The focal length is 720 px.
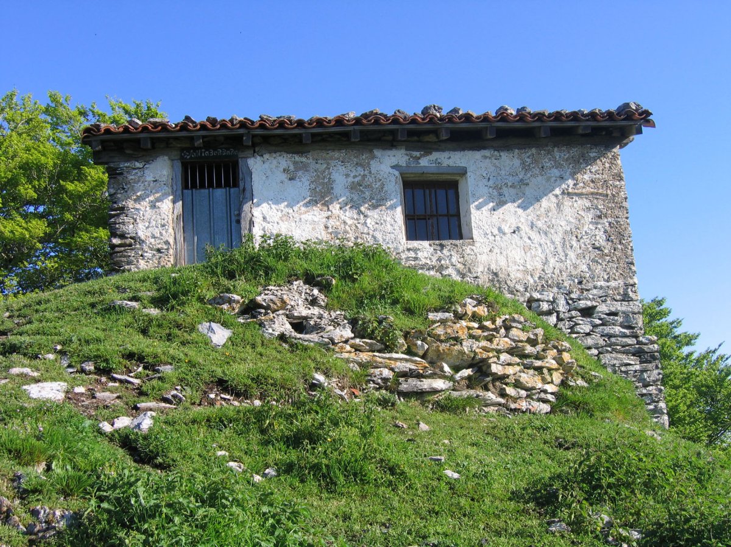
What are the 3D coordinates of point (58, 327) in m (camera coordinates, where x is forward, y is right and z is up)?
(8.09, -3.46, -0.61)

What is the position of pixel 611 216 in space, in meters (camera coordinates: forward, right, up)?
(11.51, 3.94, 0.91)

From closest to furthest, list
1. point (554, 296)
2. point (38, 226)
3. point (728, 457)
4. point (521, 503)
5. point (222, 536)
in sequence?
point (222, 536), point (521, 503), point (728, 457), point (554, 296), point (38, 226)

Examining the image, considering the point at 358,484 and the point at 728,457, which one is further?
the point at 728,457

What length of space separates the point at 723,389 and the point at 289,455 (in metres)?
16.7

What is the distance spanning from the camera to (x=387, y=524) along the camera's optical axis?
16.7ft

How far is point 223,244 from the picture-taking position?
10297mm

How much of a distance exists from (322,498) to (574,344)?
6.01m

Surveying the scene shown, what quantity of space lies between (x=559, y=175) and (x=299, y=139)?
4.23 meters

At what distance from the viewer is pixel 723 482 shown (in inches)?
233

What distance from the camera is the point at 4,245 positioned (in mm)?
17250

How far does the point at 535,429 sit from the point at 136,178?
7201 mm

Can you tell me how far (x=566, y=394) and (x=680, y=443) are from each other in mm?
1510

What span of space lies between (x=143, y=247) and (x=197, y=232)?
850mm

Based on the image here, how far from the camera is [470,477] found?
19.3ft

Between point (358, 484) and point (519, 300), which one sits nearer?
point (358, 484)

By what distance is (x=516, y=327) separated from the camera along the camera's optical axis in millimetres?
9453

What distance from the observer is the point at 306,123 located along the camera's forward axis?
36.4ft

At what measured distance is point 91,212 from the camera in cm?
1825

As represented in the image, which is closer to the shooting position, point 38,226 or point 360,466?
point 360,466

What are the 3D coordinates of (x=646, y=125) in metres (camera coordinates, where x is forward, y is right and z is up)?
(11.57, 4.52, 2.39)

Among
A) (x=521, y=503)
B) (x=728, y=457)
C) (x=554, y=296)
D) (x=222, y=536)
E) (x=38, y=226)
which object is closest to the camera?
(x=222, y=536)

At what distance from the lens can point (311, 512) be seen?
505 centimetres
